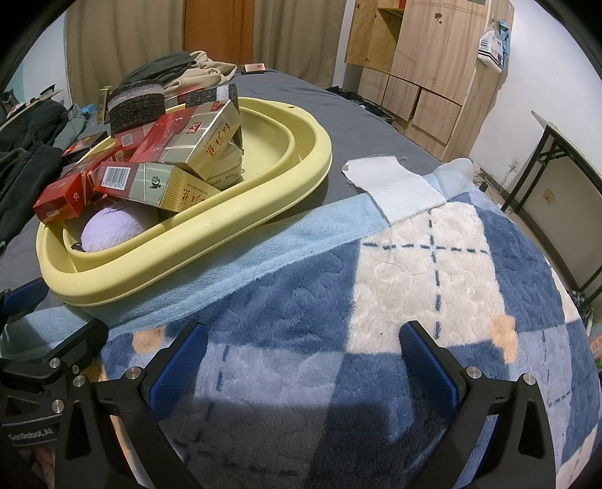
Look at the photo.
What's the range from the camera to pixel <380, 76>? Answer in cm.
133.0 cm
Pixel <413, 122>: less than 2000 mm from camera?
yes
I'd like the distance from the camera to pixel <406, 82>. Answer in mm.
1190 mm
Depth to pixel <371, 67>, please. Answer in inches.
52.7 in
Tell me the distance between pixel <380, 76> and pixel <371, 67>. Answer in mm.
127 mm
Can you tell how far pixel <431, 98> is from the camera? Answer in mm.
1115 mm
